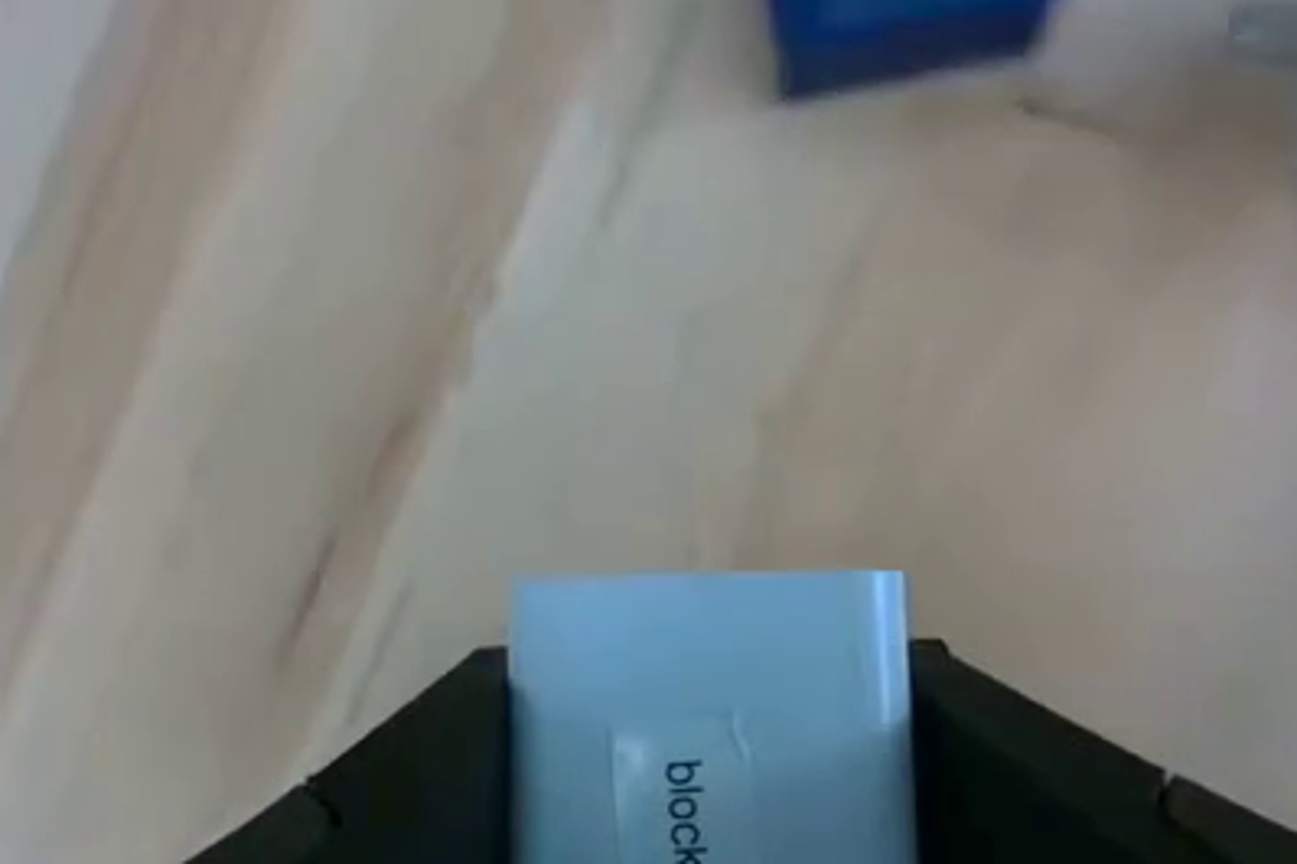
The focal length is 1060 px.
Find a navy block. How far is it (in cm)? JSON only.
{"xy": [894, 11], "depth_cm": 12.6}
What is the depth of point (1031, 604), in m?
0.13
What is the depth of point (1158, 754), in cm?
12.8
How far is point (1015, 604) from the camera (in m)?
0.13
